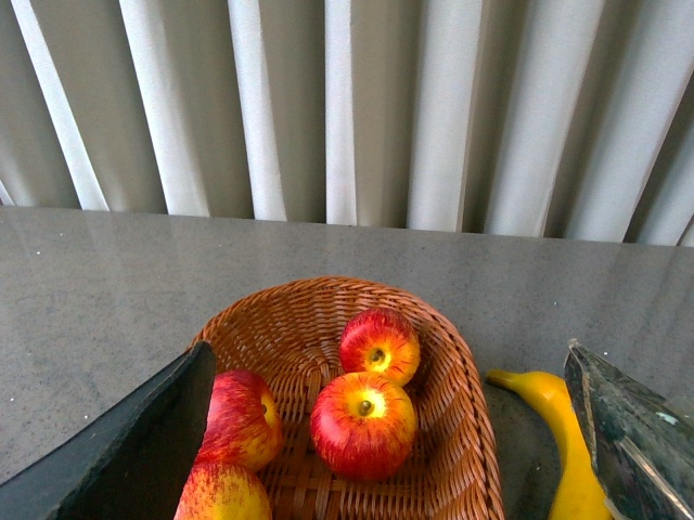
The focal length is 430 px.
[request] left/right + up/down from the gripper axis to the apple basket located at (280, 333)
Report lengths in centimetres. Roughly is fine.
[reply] 7 centimeters to the left / 20 centimeters down
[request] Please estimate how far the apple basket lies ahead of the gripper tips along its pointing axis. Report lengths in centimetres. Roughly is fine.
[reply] 26 centimeters
